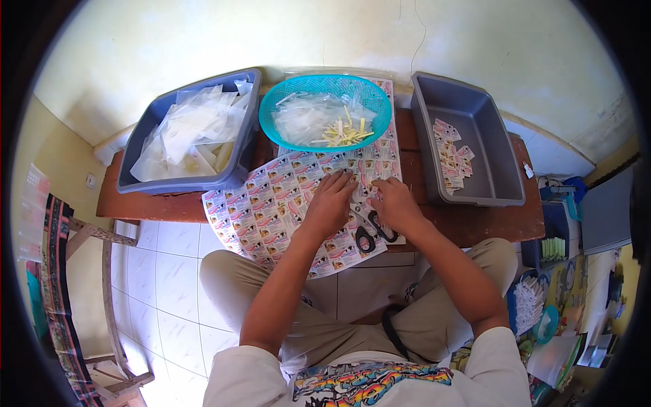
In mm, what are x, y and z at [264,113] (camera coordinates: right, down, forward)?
(-158, -240, 454)

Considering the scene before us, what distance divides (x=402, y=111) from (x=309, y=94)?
29.0 centimetres

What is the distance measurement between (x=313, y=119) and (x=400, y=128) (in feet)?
0.848

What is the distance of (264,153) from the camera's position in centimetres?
55.4

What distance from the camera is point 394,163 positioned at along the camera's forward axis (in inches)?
20.41

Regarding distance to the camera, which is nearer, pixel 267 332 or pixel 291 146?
pixel 267 332

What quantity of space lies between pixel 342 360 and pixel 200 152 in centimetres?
58.6

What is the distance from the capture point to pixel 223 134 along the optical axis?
1.474ft

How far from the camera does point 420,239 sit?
339 mm

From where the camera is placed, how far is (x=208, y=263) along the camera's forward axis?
344 millimetres

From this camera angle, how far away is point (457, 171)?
500mm

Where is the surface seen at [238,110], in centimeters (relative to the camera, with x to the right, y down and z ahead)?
(-23.3, -25.8, 45.3)

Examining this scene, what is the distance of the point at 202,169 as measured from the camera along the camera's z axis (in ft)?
1.432

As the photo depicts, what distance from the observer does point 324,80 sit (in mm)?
511

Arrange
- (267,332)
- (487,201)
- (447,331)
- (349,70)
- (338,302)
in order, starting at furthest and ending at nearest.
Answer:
(338,302) → (349,70) → (487,201) → (447,331) → (267,332)

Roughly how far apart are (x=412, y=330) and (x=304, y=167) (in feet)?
1.582

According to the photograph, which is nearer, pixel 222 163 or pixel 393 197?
pixel 393 197

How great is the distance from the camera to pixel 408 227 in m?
0.356

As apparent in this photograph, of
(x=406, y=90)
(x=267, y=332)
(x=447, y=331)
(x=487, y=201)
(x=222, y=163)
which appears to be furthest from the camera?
(x=406, y=90)

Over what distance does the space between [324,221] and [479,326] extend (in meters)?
0.367

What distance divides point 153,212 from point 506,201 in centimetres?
103.9

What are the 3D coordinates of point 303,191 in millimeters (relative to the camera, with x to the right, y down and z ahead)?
(-61, -48, 501)

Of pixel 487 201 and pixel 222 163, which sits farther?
pixel 222 163
